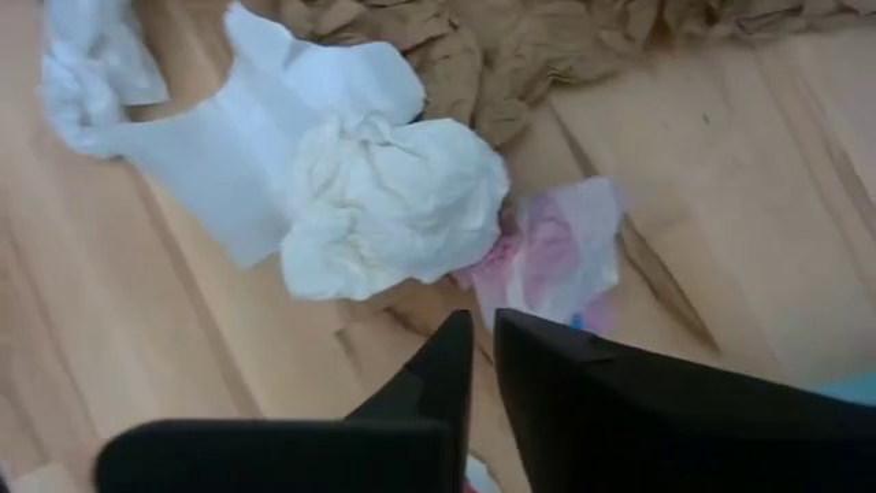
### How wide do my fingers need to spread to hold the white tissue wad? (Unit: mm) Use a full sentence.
The breadth of the white tissue wad is about 60 mm.

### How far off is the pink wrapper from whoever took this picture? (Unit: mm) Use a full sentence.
In camera coordinates, the pink wrapper has a depth of 139 mm.

